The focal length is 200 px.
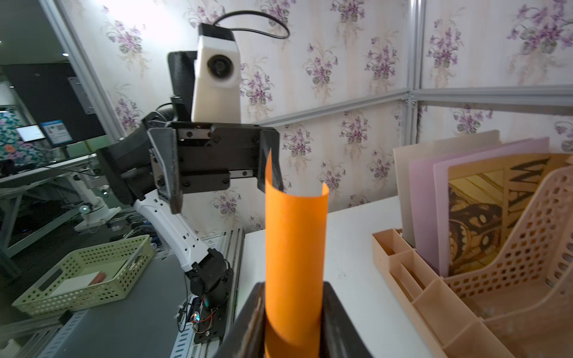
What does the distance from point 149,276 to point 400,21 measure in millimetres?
1188

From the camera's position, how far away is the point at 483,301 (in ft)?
1.423

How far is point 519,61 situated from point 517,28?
6.5 cm

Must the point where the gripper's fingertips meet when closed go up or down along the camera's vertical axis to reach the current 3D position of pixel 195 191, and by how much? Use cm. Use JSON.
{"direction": "up", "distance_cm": 3.8}

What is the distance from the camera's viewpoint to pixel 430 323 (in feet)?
1.312

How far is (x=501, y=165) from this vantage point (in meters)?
0.385

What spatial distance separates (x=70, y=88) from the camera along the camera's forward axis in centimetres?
67.2

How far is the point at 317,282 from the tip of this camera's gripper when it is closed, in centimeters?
3.3

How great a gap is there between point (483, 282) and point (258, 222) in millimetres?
706

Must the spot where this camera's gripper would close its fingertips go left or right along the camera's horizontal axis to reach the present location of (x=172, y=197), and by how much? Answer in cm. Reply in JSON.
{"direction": "left", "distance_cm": 8.6}

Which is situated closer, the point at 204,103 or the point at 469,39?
the point at 204,103

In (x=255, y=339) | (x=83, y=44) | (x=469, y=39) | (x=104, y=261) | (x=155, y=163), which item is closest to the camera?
(x=255, y=339)

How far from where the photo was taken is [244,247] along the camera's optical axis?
753 mm

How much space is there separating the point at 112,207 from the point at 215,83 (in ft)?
4.465

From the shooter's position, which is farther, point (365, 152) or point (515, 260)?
point (365, 152)

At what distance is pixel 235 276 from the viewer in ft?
2.063

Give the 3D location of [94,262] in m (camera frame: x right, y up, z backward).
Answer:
(-0.748, -0.306, -0.774)

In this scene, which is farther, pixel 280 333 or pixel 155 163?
pixel 155 163

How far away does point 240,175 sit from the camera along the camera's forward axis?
23.5 cm

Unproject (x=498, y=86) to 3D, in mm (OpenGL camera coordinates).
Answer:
(522, 210, -498)

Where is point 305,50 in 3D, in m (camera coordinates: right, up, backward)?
(0.058, 0.397, -0.675)

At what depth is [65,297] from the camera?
0.600 m

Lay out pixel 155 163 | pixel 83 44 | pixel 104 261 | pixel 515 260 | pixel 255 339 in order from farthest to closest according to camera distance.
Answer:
pixel 104 261, pixel 83 44, pixel 515 260, pixel 155 163, pixel 255 339

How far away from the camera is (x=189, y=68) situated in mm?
248

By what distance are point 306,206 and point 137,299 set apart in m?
0.803

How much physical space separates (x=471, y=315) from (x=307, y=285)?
45.3 centimetres

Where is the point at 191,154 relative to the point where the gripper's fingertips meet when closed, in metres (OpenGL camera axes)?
(-0.098, 0.072, -0.106)
